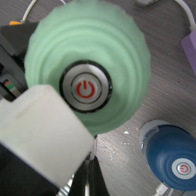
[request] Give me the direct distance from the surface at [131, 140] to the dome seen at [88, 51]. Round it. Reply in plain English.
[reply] The 3D distance between the surface at [131, 140] and the dome seen at [88, 51] comes to 11 inches.
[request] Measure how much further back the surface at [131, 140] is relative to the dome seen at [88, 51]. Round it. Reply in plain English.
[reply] Measured from the camera, the surface at [131, 140] sits behind the dome seen at [88, 51] by 9 inches.
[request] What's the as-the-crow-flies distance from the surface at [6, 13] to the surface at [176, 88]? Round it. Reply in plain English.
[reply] The segment joining the surface at [6, 13] and the surface at [176, 88] has a length of 21 inches.
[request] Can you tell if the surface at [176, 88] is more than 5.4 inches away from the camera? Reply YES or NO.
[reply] YES
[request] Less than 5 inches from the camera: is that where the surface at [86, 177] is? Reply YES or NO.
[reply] YES
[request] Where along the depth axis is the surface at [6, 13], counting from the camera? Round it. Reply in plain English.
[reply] The range from the camera to the surface at [6, 13] is 13 inches.
